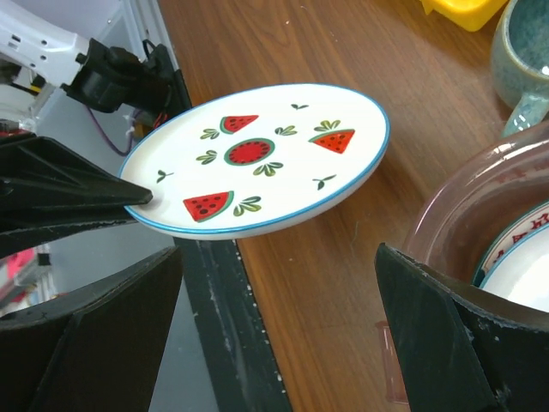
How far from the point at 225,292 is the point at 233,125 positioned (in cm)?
25.0

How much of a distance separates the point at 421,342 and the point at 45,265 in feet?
2.72

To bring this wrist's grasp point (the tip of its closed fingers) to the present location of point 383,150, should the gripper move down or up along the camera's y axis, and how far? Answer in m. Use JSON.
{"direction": "up", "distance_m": 0.056}

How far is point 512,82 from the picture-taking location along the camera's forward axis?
0.794 feet

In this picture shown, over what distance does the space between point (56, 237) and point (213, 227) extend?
9.6 centimetres

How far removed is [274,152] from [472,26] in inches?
8.86

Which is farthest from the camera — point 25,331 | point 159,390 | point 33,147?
point 159,390

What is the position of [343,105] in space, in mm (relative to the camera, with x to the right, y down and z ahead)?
(50, -86, 273)

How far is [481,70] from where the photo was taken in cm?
31.3

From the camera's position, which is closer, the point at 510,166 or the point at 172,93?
the point at 510,166

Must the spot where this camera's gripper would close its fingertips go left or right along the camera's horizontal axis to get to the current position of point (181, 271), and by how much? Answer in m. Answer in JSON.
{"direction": "left", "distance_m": 0.043}

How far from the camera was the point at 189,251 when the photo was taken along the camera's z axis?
50.4 centimetres

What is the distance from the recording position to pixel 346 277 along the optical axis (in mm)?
371

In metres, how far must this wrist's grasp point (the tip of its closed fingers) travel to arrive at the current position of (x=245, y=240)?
0.31

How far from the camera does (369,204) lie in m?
0.36

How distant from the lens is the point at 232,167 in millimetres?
254

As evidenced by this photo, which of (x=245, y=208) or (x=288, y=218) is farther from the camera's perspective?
(x=245, y=208)

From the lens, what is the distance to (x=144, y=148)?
282 millimetres

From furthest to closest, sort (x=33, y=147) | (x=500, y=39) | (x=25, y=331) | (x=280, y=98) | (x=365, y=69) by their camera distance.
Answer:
(x=365, y=69)
(x=280, y=98)
(x=500, y=39)
(x=33, y=147)
(x=25, y=331)

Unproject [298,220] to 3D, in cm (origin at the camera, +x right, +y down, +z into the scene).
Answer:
(1.0, 0.5, 19.0)

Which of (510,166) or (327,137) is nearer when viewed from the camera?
(510,166)

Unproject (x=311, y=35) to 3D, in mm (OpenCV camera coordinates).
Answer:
(38, -221, 421)

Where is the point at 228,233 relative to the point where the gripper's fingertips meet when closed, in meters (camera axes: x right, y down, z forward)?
(-0.028, -0.006, 0.039)

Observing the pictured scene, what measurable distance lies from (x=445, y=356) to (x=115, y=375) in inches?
3.42

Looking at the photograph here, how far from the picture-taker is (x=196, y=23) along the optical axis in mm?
550

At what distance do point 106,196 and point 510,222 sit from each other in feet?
0.90

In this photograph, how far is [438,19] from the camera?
1.109 feet
